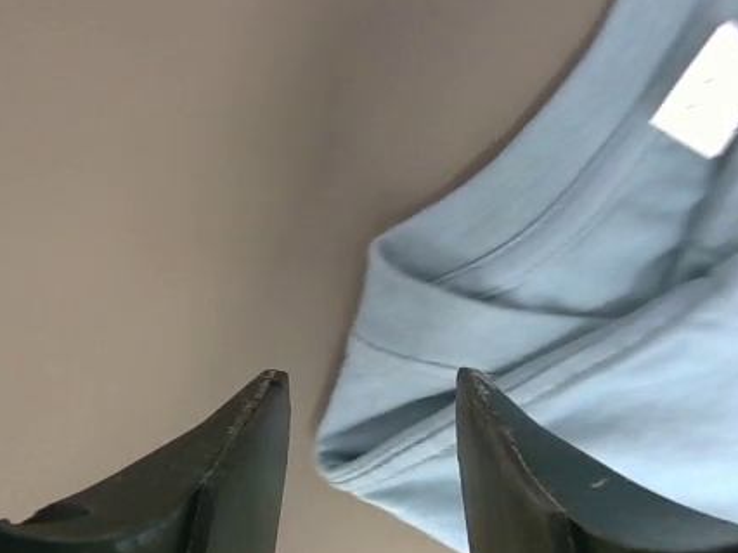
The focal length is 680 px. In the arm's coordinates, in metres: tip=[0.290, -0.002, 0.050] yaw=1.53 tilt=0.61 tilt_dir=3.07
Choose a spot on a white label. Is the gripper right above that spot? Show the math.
White label: pixel (718, 87)
Where the gripper would land: (369, 344)
Gap right in the picture ≈ 0.080 m
Gap up in the picture ≈ 0.063 m
Picture right, in the arm's axes = (cos(yaw), sin(yaw)) = (cos(1.53), sin(1.53)) = (0.041, 0.999)
Picture up, in the arm's axes = (-sin(yaw), cos(yaw)) = (-0.999, 0.041)
Move = gap right × picture right + gap up × picture up = 0.080 × (0.041, 0.999) + 0.063 × (-0.999, 0.041) = (-0.060, 0.083) m
Target = tip + move = (0.290, -0.002) + (-0.060, 0.083) = (0.230, 0.081) m
Distance to move = √((-0.060)² + 0.083²) = 0.102 m
Lined up (within 0.02 m)? 0.102 ≥ 0.02, so no
